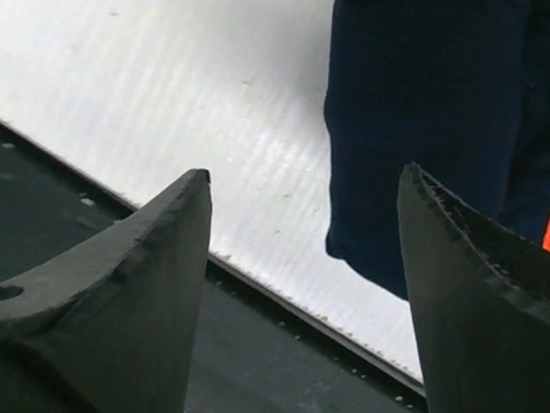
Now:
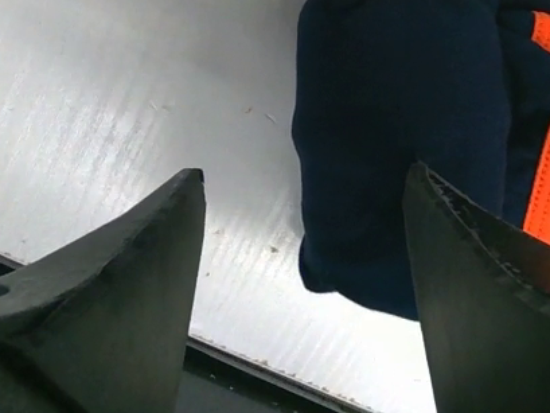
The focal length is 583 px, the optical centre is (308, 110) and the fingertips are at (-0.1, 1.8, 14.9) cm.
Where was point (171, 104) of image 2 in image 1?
[249, 78]
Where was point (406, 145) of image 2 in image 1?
[419, 139]
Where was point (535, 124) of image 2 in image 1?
out of view
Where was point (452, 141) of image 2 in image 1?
[460, 140]
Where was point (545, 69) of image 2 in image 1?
out of view
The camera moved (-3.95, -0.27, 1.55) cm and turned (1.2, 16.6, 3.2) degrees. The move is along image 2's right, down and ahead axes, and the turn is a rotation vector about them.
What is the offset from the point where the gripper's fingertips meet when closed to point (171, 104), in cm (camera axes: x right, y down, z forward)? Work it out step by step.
Same point in image 1: (249, 78)
Lens distortion: small
Without the rotation = (249, 78) rotated by (-1.2, -16.6, -3.2) degrees = (67, 97)
Parallax in x = 67 - 171 = -104 px
Pixels from centre = 67 - 308 = -241 px
Depth = (focal length × move right - pixels from centre × move ahead) / parallax = (583 × (-3.95) - (-241) × 1.55) / (-104) = (-2302.85 - (-373.55)) / (-104) = -1929.3 / (-104) = 18.6 cm
Right of the camera = (x - centre x) × depth / focal length = (171 - 308) × 18.6 / 583 = -4.4 cm
Down from the camera = (y - centre y) × depth / focal length = (104 - 110) × 18.6 / 583 = -0.2 cm
From the fingertips = (right, down, depth) - fingertips = (-4.4, -0.2, 18.6) - (-0.1, 1.8, 14.9) = (-4.3, -2.0, 3.7) cm
If I closed now, would that point be between the fingertips? no
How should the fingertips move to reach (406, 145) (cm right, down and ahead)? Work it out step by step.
Same point in image 1: (419, 139)
Lens distortion: small
Without the rotation = (419, 139) rotated by (-1.2, -16.6, -3.2) degrees = (250, 149)
Parallax in x = 250 - 406 = -156 px
Pixels from centre = 250 - 308 = -58 px
Depth = (focal length × move right - pixels from centre × move ahead) / parallax = (583 × (-3.95) - (-58) × 1.55) / (-156) = (-2302.85 - (-89.9)) / (-156) = -2212.95 / (-156) = 14.2 cm
Right of the camera = (x - centre x) × depth / focal length = (406 - 308) × 14.2 / 583 = 2.4 cm
Down from the camera = (y - centre y) × depth / focal length = (145 - 110) × 14.2 / 583 = 0.9 cm
From the fingertips = (right, down, depth) - fingertips = (2.4, 0.9, 14.2) - (-0.1, 1.8, 14.9) = (2.5, -0.9, -0.7) cm
If I closed now, would that point be between the fingertips? maybe
